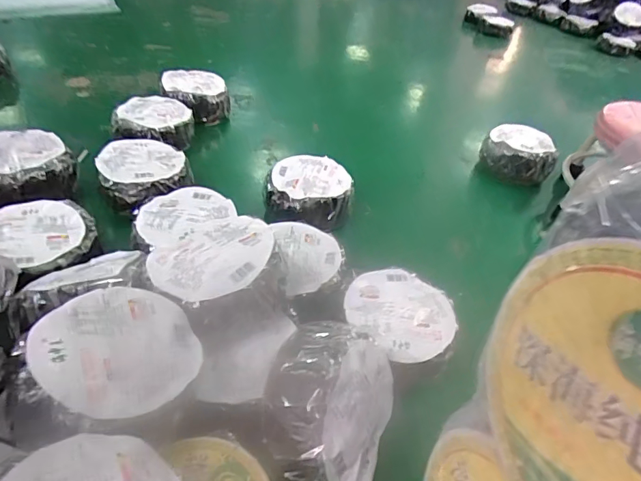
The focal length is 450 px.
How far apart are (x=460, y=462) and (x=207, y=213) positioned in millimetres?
577

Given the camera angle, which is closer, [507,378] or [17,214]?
[507,378]

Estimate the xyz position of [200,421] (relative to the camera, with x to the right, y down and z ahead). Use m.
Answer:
(-0.130, 0.196, 0.486)

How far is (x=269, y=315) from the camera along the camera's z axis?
0.593 m

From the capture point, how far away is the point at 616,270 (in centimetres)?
15.5

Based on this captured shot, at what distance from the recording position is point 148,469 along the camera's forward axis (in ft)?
1.217

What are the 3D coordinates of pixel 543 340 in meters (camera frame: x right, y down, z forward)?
(0.097, 0.043, 0.195)

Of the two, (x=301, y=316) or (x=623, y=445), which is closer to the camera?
(x=623, y=445)

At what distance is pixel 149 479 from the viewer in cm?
36.4

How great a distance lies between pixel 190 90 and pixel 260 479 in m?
0.979

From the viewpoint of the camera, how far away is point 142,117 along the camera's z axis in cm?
101.4

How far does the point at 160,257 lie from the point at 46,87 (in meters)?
1.020

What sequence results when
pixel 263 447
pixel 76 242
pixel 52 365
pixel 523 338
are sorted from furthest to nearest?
1. pixel 76 242
2. pixel 263 447
3. pixel 52 365
4. pixel 523 338

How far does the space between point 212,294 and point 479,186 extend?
840mm

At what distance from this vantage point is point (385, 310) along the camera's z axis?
64.9cm

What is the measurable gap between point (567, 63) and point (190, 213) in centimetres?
184.8

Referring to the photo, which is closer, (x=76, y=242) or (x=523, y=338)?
(x=523, y=338)

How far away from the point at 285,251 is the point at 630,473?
1.915 ft

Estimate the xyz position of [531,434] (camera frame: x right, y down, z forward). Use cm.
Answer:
(9.7, 8.9, 20.6)

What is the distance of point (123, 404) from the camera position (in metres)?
0.410

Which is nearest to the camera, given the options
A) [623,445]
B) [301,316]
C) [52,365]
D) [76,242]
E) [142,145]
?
[623,445]

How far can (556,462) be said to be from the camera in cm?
19.2

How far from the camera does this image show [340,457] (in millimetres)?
454
